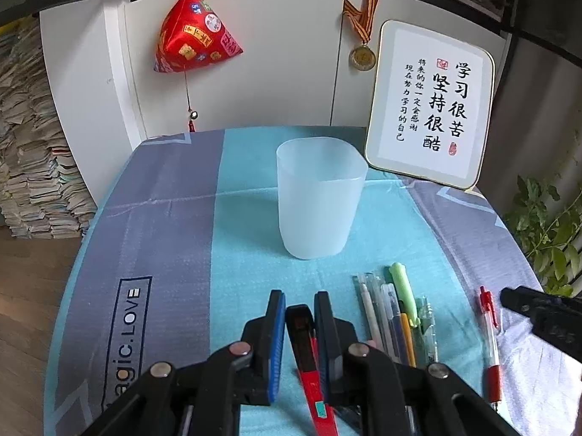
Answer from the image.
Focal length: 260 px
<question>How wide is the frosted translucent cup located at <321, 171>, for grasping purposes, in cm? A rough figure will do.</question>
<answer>7 centimeters</answer>
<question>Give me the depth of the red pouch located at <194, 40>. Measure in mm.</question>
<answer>345 millimeters</answer>
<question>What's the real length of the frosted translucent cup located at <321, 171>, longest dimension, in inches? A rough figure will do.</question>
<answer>4 inches</answer>
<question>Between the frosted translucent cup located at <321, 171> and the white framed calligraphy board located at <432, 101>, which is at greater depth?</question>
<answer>the white framed calligraphy board</answer>
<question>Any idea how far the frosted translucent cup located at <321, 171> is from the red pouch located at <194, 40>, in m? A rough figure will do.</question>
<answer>0.38 meters</answer>
